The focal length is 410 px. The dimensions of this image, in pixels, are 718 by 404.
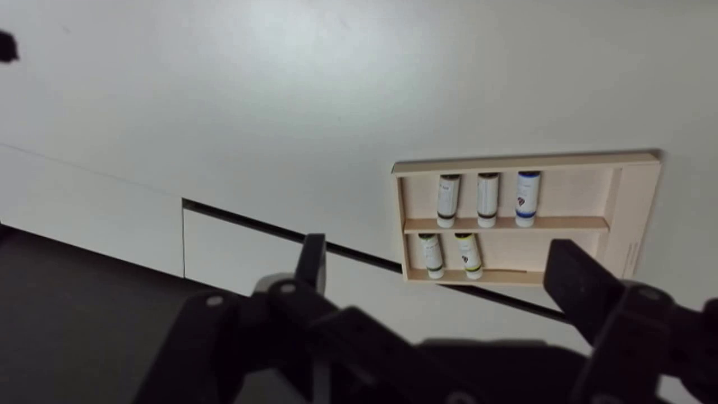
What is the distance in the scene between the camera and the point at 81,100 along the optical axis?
0.547 meters

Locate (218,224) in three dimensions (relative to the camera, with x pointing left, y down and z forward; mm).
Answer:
(216, 31, 625)

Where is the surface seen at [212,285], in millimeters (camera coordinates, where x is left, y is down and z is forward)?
(256, 140, 708)

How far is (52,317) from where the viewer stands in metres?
0.685

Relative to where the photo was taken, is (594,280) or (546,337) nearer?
(594,280)

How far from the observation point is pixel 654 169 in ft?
1.442

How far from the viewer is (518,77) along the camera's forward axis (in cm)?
43.4

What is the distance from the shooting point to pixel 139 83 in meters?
0.518

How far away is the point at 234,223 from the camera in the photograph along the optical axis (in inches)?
24.35

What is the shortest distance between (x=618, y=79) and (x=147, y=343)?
2.489 ft

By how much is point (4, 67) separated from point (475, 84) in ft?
1.973

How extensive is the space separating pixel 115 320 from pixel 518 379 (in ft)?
2.528

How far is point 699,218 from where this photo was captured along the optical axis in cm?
48.5

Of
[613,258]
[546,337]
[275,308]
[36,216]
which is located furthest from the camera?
[36,216]

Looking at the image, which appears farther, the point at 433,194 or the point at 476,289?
the point at 476,289

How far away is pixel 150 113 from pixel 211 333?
0.527 meters

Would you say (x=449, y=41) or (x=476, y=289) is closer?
(x=449, y=41)

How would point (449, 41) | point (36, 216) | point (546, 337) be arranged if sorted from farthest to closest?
point (36, 216)
point (546, 337)
point (449, 41)

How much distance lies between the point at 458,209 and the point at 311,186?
0.643 ft

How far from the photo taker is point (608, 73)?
1.368ft

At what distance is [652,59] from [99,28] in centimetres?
60.5

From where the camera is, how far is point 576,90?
43.1 cm

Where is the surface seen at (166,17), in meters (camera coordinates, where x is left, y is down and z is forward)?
(0.220, -0.211, 0.466)
